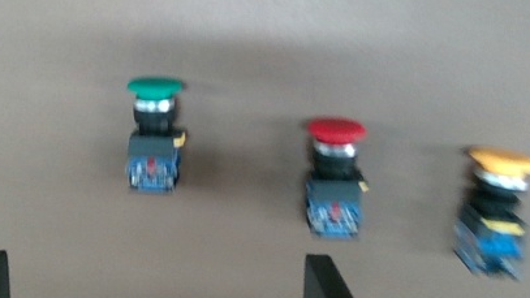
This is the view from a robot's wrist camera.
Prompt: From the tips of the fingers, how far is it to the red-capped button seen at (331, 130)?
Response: 8.1 inches.

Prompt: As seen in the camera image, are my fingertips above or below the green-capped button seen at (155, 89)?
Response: Below.

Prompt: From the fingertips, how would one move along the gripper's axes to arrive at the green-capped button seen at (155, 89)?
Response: Left 0.6 inches; up 1.4 inches; forward 7.4 inches.

